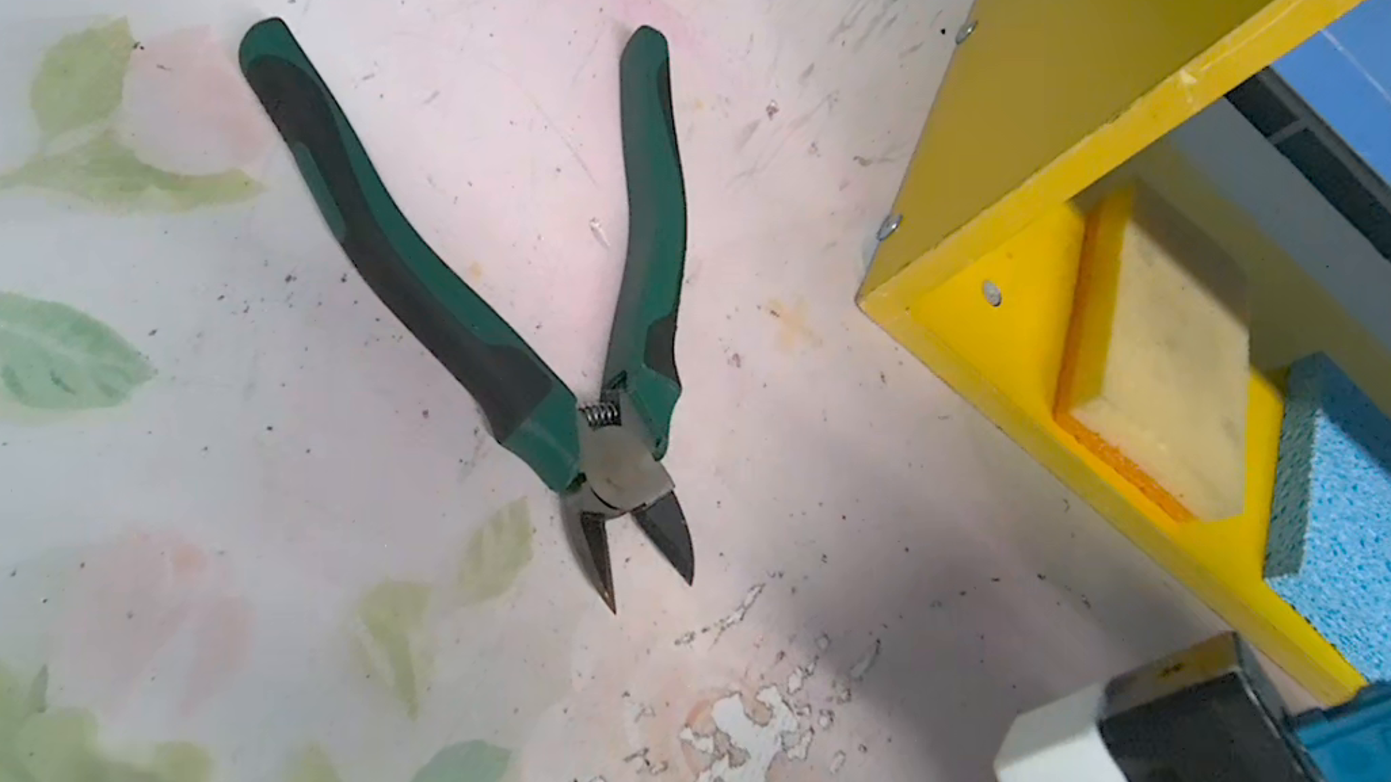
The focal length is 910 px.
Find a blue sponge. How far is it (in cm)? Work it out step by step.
Location: (1346, 559)
Edge pixels: (1349, 662), (1352, 382)
Apparent span = √((1352 - 1349)² + (662 - 382)²) = 280 px
Real span ≈ 12.1 cm
Depth = focal length · real span / apparent span = 910 · 12.1 / 280 = 39.3 cm
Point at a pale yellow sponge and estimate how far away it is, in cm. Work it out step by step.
Location: (1157, 355)
Edge pixels: (1148, 496), (1160, 201)
Apparent span = √((1160 - 1148)² + (496 - 201)²) = 295 px
Real span ≈ 11.7 cm
Depth = focal length · real span / apparent span = 910 · 11.7 / 295 = 36.1 cm
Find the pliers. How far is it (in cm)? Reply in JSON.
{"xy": [587, 446], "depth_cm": 24.5}
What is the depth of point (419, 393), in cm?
24.6
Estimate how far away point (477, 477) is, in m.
0.24
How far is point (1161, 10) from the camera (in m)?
0.25
